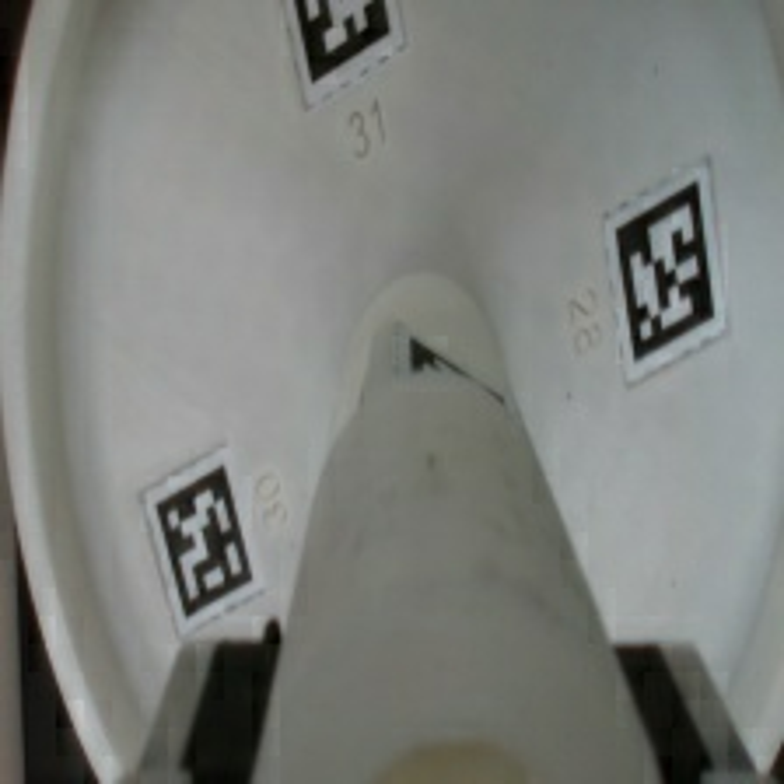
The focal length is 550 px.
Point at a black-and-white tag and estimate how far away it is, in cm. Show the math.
Pixel: (663, 246)
Endpoints: (614, 280), (718, 266)
Size in pixels = sqrt((718 - 614)^2 + (280 - 266)^2) = 105 px
Physical size ≈ 2.5 cm
Depth = focal length * physical size / size in pixels = 550 * 2.5 / 105 = 13.1 cm
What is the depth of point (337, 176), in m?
0.136
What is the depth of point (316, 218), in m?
0.138
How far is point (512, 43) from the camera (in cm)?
13.0
